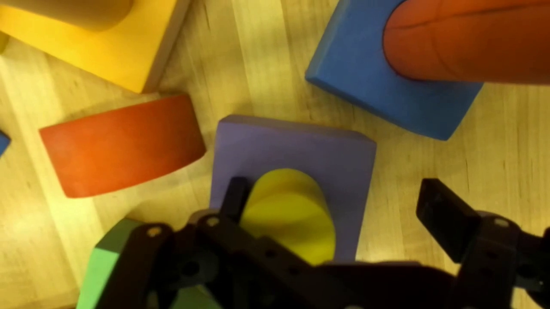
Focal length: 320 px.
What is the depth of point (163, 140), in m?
0.16
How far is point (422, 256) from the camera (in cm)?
21.3
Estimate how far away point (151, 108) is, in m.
0.15
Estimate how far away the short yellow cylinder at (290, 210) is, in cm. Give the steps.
Physical span ≈ 3.8 cm
Opposite edges: (252, 191), (334, 232)
Span in the image = sqrt((334 - 252)^2 + (232 - 191)^2) = 92 px
Distance = focal length * physical span / span in the image = 320 * 3.8 / 92 = 13.2 cm
